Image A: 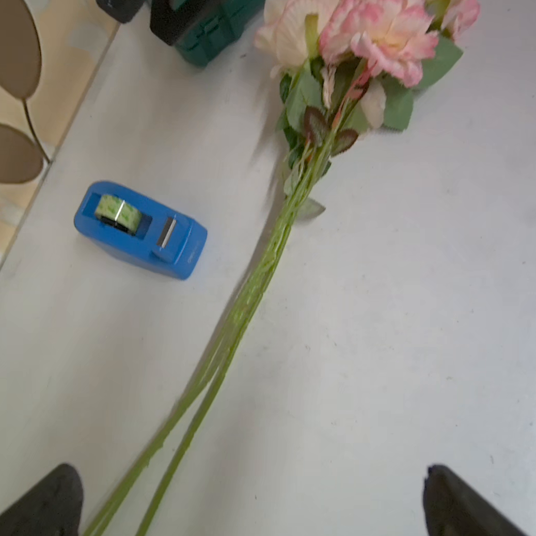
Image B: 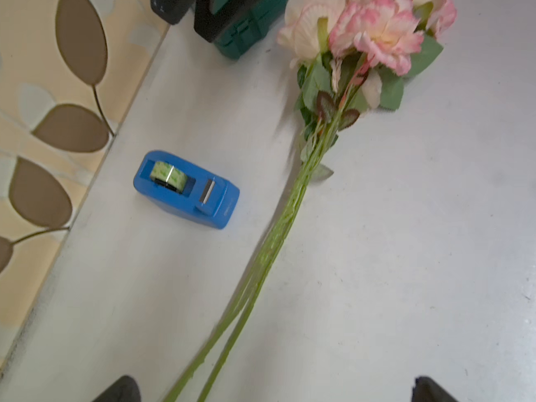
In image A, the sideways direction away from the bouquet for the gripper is left.
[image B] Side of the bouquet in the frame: right.
